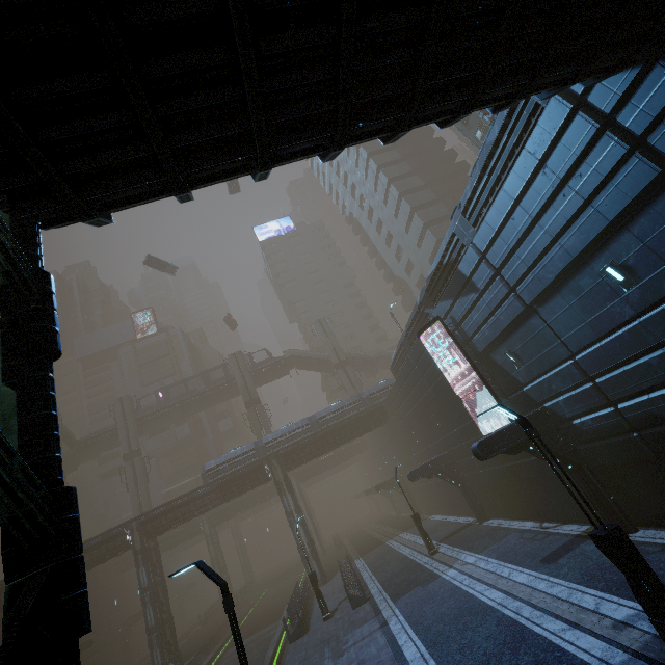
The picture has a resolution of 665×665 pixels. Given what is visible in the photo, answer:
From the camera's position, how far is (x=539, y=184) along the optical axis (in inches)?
411

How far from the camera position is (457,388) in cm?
2041

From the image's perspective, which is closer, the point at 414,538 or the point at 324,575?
the point at 414,538

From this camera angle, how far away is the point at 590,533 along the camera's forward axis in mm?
7230

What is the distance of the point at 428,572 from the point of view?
18859 mm

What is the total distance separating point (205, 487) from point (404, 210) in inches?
1571

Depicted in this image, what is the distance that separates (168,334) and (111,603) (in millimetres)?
42685

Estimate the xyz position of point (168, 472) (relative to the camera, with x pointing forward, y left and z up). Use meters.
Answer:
(55.38, 27.25, -23.27)

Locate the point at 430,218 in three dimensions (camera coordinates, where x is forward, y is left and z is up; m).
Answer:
(41.62, -12.29, 14.24)

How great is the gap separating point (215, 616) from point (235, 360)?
3425 centimetres

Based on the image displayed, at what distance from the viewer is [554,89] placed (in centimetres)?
707

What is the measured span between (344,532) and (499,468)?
5589 cm

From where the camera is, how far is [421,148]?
48219 millimetres

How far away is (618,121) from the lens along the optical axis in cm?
802

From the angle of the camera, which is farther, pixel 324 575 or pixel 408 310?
pixel 408 310

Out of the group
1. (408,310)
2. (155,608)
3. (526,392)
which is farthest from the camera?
(408,310)

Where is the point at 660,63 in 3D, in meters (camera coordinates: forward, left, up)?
(7.01, -6.91, 5.66)

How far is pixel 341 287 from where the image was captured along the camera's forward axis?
244ft

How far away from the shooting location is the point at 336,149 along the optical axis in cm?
559

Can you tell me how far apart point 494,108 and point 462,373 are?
14664 millimetres

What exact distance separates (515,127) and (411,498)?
127 ft

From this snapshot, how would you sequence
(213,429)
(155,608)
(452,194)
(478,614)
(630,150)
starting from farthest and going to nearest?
(213,429), (452,194), (155,608), (478,614), (630,150)

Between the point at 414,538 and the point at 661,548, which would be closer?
the point at 661,548
